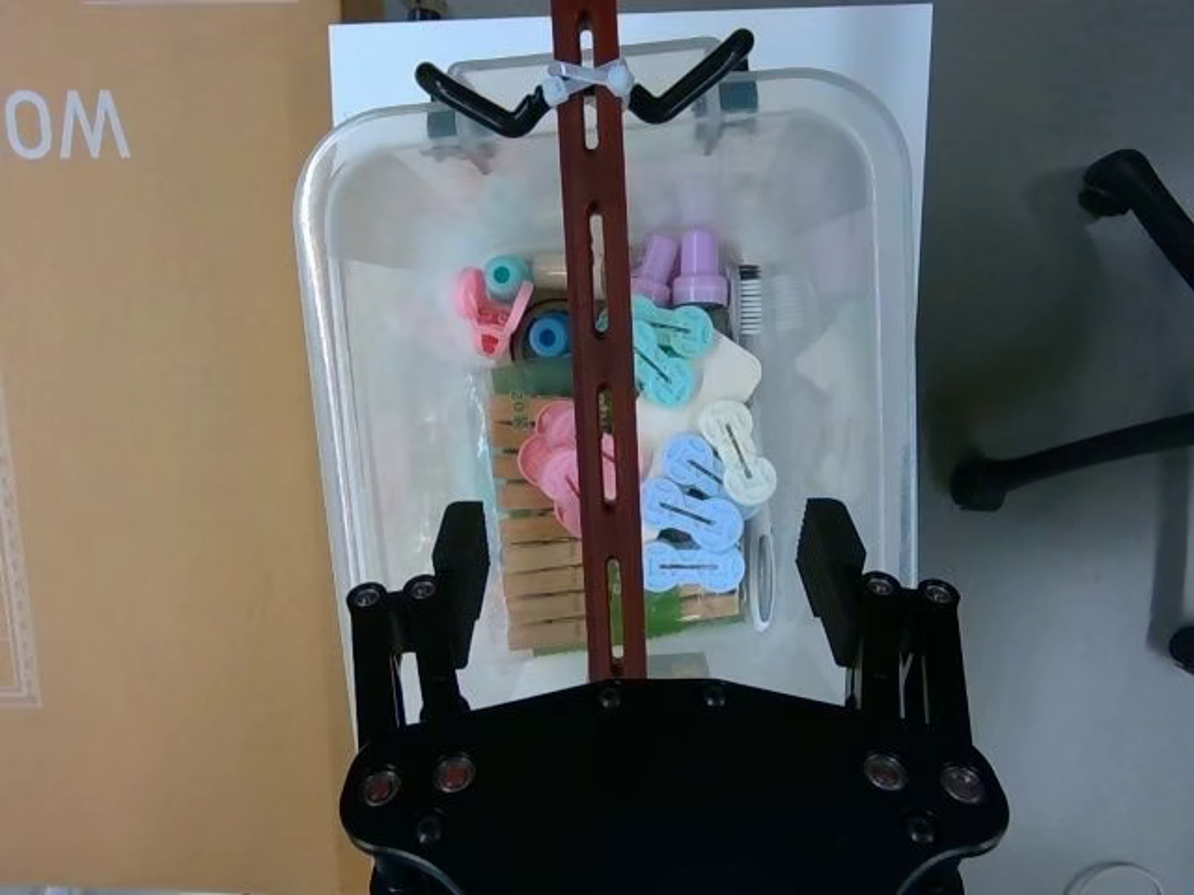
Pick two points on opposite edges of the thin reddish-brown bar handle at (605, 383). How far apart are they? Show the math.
Real size ≈ 1.7 cm
Edge pixels: (576, 385), (634, 383)
Size in pixels = √((634 - 576)² + (385 - 383)²) = 58 px
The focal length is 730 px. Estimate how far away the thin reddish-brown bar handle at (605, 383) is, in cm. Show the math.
Distance = focal length · real size / size in pixels = 730 · 1.7 / 58 = 21.4 cm
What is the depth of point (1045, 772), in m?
0.99
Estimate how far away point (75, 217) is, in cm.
43.0
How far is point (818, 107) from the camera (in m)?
0.22
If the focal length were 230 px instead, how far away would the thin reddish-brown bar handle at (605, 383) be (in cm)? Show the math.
Distance = focal length · real size / size in pixels = 230 · 1.7 / 58 = 6.7 cm
